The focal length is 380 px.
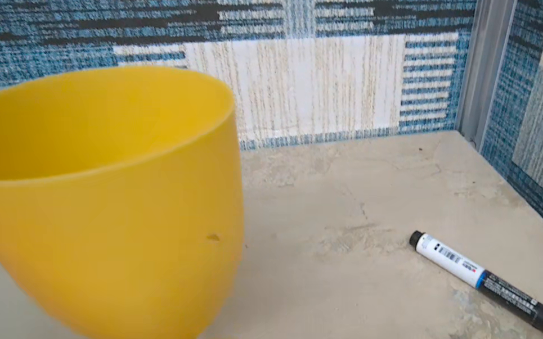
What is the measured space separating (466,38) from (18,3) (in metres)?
0.477

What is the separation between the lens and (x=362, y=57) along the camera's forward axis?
469 mm

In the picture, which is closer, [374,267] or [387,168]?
[374,267]

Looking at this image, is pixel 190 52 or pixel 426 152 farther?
pixel 190 52

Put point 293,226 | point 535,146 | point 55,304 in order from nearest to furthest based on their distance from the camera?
1. point 55,304
2. point 293,226
3. point 535,146

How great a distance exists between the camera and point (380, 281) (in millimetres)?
276

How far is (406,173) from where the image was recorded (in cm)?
39.6

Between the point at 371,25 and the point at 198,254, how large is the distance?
1.301 feet

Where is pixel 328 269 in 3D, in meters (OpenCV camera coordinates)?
(0.046, 0.075, 0.294)

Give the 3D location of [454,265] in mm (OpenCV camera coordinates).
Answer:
(140, 68, 264)

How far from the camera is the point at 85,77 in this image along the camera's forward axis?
0.556ft

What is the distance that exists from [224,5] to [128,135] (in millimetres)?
304

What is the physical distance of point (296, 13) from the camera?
1.466 ft

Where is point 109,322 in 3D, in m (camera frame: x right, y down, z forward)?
(-0.052, 0.049, 0.137)

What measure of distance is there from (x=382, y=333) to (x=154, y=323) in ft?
0.524

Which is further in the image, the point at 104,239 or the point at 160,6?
the point at 160,6

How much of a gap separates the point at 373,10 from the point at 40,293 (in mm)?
423

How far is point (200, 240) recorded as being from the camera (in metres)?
0.130

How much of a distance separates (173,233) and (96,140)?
0.070 m

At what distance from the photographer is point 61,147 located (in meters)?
0.166

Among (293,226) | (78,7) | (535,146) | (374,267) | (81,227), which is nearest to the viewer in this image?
(81,227)

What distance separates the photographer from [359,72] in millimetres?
477

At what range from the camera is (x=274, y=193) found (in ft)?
1.282
